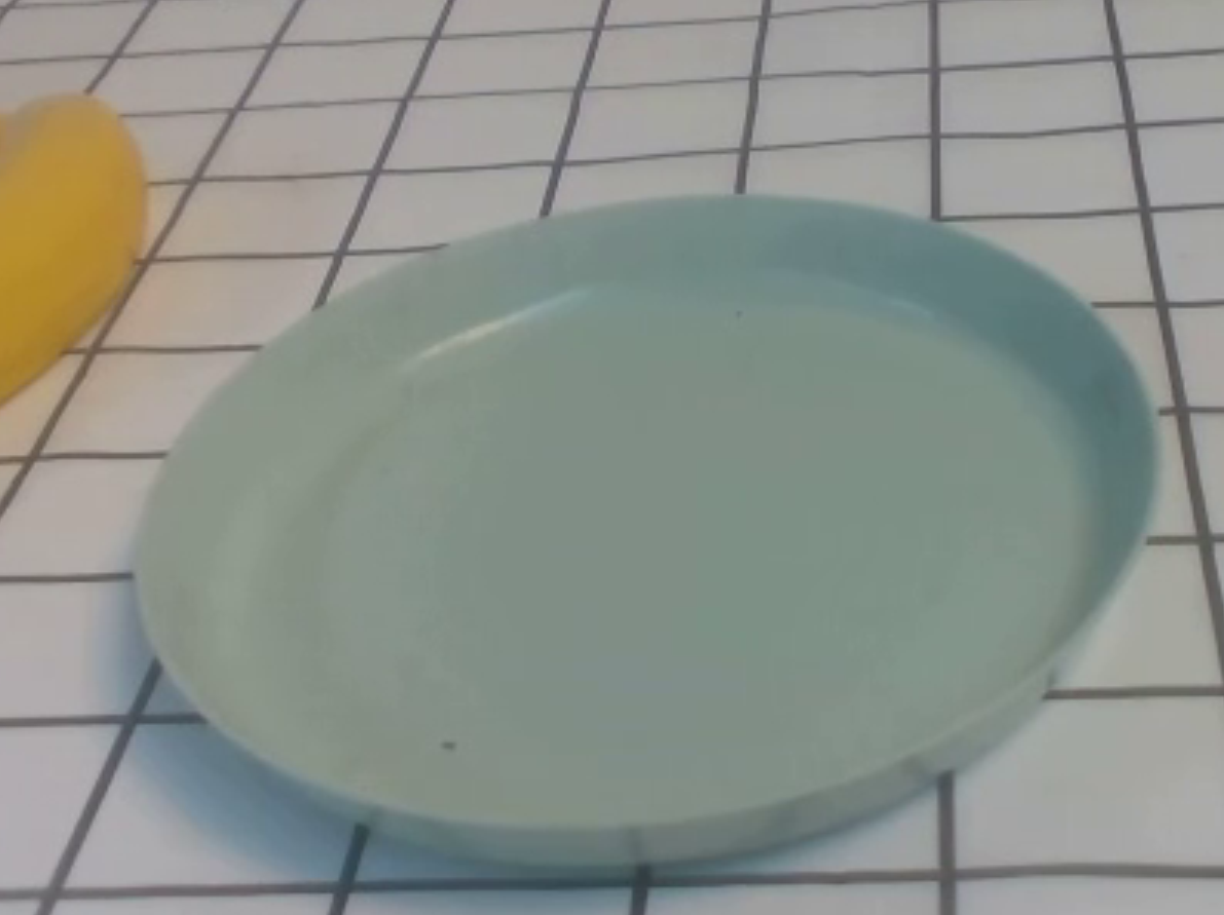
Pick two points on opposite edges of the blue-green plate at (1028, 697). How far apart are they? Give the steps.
Real size ≈ 18.7 cm
Opposite edges: (147, 624), (1158, 445)
Size in the image = √((1158 - 147)² + (624 - 445)²) = 1027 px
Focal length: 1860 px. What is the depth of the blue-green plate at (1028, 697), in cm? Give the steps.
Distance from the camera = focal length · real size / size in the image = 1860 · 18.7 / 1027 = 33.9 cm
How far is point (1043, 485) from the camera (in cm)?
36.1
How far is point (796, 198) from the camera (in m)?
0.417
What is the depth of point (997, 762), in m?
0.314
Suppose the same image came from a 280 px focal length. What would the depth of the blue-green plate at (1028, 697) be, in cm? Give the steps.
Distance from the camera = focal length · real size / size in the image = 280 · 18.7 / 1027 = 5.1 cm
